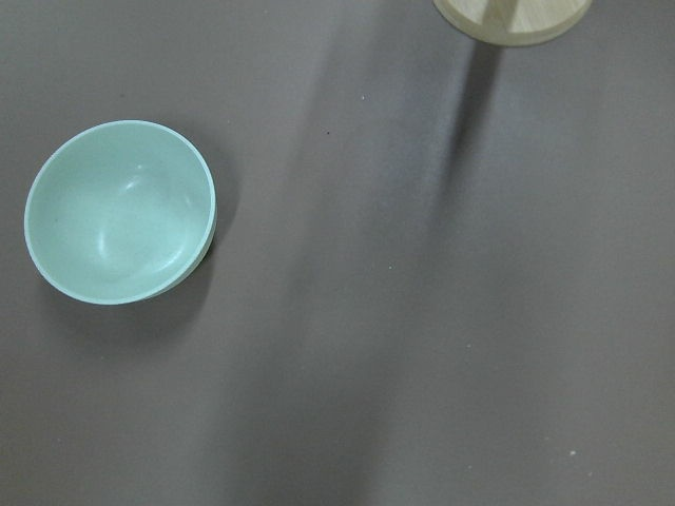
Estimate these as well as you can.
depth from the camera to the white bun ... White bun not visible.
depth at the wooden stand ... 16.4 in.
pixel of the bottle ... Not in view.
